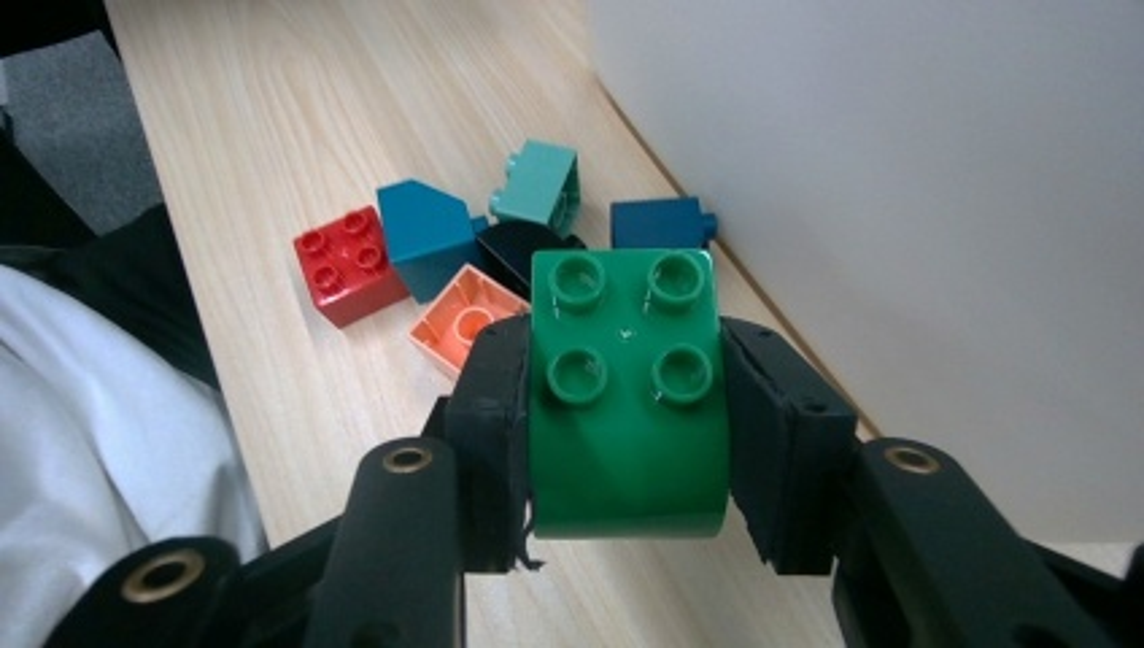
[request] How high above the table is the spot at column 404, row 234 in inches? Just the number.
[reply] 1.2
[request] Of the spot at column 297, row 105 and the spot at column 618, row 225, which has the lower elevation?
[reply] spot at column 297, row 105
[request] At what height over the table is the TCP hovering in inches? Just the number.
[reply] 3.4
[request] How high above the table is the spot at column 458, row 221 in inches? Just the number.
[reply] 1.2
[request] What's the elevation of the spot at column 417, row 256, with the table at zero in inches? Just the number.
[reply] 1.2
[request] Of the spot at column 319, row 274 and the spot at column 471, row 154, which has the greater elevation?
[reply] spot at column 319, row 274
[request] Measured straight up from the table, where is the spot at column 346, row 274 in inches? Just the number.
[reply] 0.7
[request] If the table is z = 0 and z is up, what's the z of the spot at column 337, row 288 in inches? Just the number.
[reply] 0.7
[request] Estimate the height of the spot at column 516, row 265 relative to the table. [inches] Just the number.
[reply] 1.2
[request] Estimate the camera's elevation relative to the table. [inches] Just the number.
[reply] 7.5
